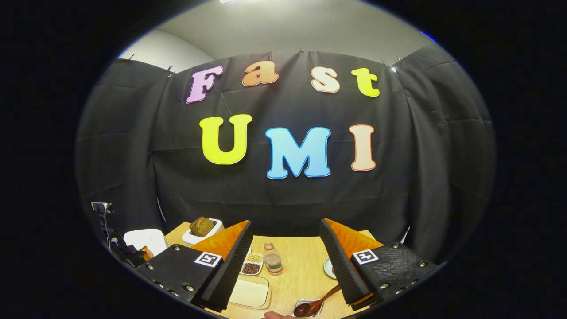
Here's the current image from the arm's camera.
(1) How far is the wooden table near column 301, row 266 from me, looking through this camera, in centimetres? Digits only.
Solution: 42.4
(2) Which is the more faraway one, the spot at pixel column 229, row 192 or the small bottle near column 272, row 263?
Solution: spot at pixel column 229, row 192
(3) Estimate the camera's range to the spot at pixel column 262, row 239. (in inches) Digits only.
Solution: 24.7
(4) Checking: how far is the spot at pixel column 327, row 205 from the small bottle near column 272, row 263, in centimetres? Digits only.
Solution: 47.9
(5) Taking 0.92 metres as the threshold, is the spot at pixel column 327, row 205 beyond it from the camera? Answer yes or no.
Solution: No.
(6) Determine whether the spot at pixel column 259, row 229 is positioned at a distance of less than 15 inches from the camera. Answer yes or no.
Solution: No.
